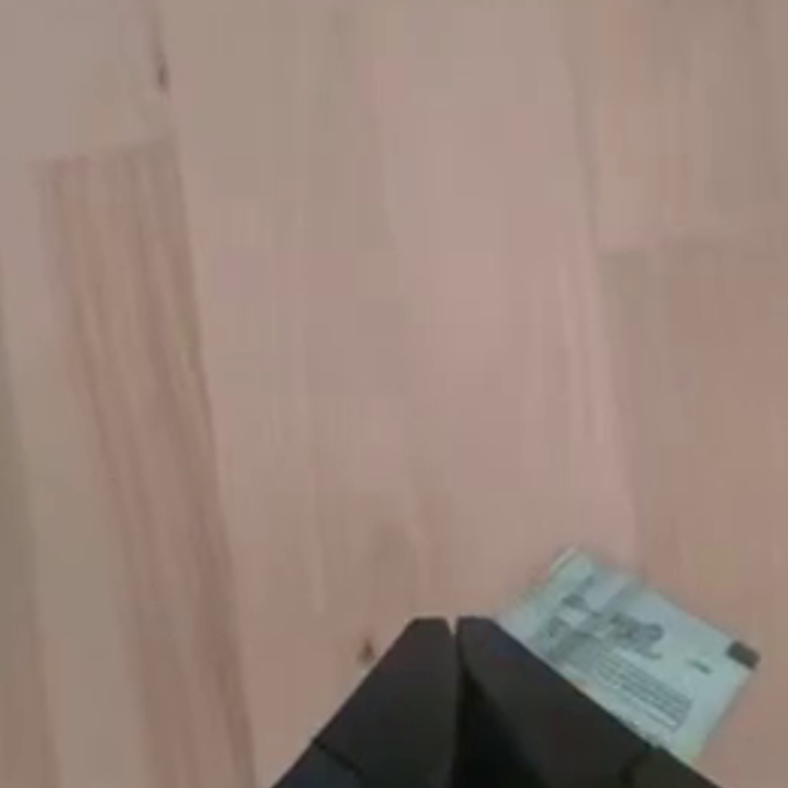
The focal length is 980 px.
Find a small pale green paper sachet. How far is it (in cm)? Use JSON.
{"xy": [647, 659], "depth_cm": 21.7}
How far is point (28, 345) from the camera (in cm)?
22.8
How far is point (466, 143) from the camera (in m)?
0.225
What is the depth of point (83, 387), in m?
0.227
